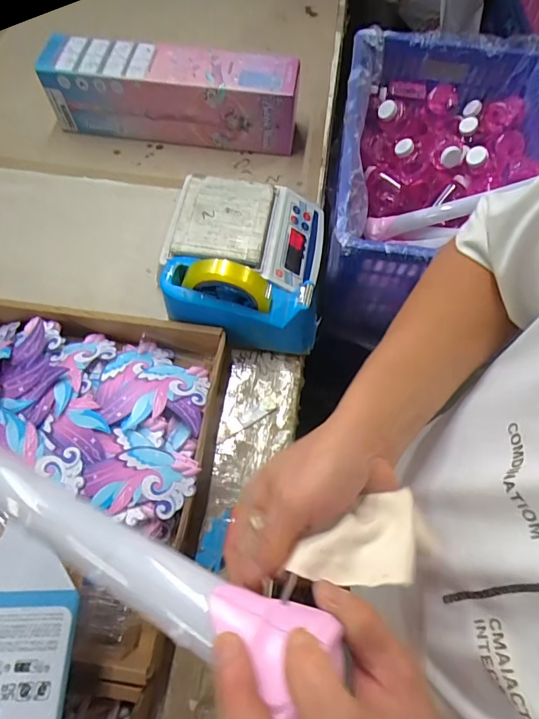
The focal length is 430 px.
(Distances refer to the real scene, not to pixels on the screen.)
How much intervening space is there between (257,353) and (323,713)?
0.47 meters

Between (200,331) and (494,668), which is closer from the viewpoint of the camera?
(494,668)

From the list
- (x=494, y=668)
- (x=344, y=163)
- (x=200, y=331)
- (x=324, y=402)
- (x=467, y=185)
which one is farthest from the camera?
(x=324, y=402)

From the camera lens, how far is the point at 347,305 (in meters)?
0.74

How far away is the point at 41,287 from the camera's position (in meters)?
0.65

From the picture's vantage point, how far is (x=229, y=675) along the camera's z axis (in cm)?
17.1

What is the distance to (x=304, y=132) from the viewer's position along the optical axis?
0.81 m

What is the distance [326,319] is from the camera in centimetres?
76.9

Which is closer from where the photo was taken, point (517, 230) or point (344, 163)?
point (517, 230)

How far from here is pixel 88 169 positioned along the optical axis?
2.501ft

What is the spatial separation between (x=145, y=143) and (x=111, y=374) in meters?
0.48

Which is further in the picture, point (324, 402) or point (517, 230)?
point (324, 402)

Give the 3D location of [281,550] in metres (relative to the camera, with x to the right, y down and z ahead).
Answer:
(0.007, 0.103, 0.232)

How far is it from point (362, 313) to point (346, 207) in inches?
7.91

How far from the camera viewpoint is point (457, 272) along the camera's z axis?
12.24 inches

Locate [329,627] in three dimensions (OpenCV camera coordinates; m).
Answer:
(0.027, 0.122, 0.196)

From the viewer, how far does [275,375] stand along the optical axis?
587 millimetres

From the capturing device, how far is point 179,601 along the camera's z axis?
0.20 m

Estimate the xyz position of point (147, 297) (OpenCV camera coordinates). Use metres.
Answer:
(-0.186, -0.095, 0.658)

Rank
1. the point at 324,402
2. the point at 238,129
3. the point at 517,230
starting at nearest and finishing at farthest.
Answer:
the point at 517,230 → the point at 238,129 → the point at 324,402

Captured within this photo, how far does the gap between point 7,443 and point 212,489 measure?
23.8 cm

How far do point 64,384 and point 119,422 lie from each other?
8.5cm

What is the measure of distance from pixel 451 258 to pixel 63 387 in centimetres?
44.2
